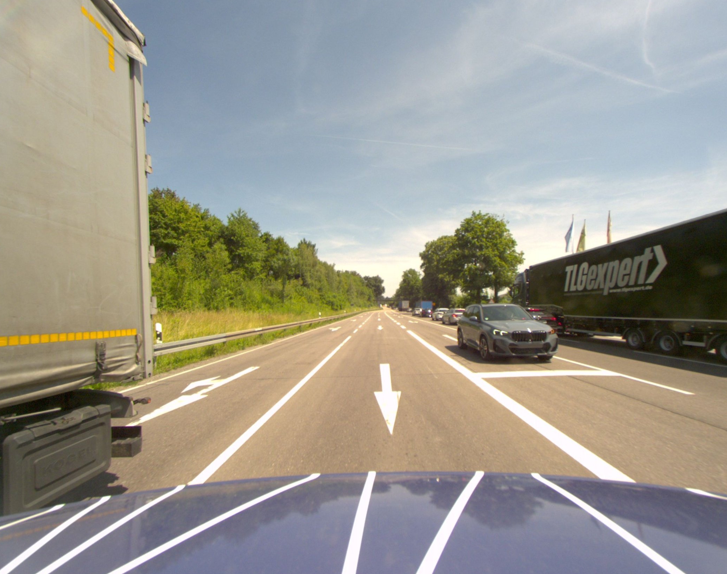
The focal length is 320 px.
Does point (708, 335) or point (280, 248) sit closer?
point (708, 335)

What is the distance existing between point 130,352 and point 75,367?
50 centimetres

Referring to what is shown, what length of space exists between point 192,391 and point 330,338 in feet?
37.9

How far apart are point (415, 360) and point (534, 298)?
509 inches

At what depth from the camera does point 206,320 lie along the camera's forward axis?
60.5 ft

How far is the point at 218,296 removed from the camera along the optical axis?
34.6 m

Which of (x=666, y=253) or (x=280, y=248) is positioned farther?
(x=280, y=248)

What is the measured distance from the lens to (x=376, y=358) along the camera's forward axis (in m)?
10.4

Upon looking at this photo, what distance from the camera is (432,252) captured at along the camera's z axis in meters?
73.7

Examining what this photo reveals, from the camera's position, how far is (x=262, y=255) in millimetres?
47691

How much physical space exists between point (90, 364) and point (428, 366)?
25.0ft

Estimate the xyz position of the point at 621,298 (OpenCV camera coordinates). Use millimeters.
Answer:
(9453, 437, 11408)

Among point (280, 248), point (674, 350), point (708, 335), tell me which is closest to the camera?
point (708, 335)

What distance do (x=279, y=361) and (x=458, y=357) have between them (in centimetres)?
595

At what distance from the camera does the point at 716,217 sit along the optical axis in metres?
8.35

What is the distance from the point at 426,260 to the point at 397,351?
211 feet

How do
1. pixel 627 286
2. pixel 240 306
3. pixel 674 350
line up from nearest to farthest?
1. pixel 674 350
2. pixel 627 286
3. pixel 240 306

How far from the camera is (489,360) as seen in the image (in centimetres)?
833

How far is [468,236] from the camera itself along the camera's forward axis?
1961 inches

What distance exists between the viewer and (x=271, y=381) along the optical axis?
7.51 meters

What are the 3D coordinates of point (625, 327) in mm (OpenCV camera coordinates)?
(9478, 1458, 11201)

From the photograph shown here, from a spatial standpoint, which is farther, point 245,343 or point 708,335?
point 245,343

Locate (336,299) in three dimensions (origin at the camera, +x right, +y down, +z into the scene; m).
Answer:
(-6.25, 2.97, 73.90)
